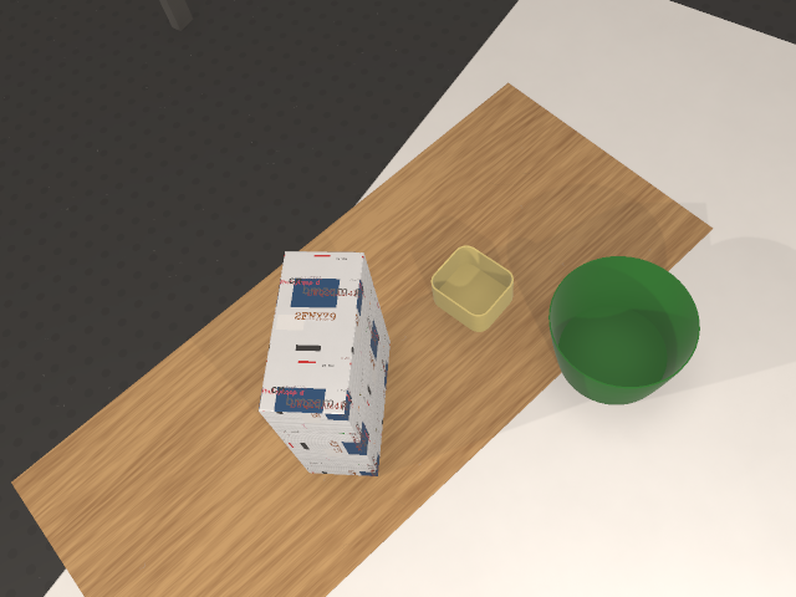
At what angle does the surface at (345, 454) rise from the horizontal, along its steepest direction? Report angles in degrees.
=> 90
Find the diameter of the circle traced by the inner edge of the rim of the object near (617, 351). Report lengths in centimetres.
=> 12.3
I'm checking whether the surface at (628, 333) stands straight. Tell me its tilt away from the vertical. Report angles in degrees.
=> 90
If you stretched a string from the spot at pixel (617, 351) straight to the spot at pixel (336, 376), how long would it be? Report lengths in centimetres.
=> 30.2
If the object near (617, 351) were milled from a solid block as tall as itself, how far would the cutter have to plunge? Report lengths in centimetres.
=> 7.3
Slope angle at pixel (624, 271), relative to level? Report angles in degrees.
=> 82
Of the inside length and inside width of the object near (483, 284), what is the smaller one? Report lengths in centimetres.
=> 5.6
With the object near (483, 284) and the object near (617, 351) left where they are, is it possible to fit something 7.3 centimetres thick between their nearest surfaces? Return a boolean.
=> False
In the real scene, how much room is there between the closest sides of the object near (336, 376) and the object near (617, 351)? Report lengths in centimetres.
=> 14.9
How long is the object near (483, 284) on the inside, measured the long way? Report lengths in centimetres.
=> 6.4
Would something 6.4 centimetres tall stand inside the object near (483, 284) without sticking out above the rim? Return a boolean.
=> False
